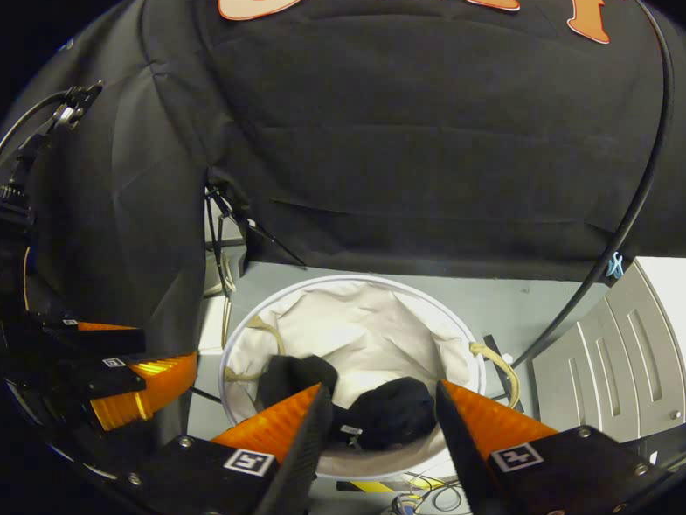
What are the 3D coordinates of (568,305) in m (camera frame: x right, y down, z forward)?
(0.494, 0.123, 0.465)

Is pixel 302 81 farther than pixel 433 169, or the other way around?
pixel 433 169

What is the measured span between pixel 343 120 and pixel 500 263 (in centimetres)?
82.4

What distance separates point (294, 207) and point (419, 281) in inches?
23.37

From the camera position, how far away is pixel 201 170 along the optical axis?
2.609ft

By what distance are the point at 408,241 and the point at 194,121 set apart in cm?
85.7

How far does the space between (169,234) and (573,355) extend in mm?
1258

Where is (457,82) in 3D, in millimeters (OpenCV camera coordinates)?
(264, -491, 519)

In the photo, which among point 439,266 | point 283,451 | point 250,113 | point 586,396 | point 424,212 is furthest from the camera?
point 439,266

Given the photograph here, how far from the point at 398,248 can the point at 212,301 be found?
0.783 metres

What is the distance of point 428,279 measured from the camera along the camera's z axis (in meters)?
1.109

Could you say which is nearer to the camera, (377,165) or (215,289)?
(377,165)

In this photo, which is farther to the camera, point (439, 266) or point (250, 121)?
point (439, 266)

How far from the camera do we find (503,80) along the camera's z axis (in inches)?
18.75

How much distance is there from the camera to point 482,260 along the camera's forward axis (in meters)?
0.978

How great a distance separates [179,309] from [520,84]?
126.0 centimetres

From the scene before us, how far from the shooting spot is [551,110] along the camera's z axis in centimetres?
49.4

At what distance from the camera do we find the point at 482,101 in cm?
54.2

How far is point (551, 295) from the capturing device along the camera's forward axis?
0.976 meters

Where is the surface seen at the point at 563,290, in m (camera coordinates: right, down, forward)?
(0.992, 0.173, 0.978)

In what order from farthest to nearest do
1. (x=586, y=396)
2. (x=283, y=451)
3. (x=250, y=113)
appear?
1. (x=250, y=113)
2. (x=586, y=396)
3. (x=283, y=451)

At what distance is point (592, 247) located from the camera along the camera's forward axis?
80.5 cm

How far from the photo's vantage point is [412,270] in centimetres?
108.3
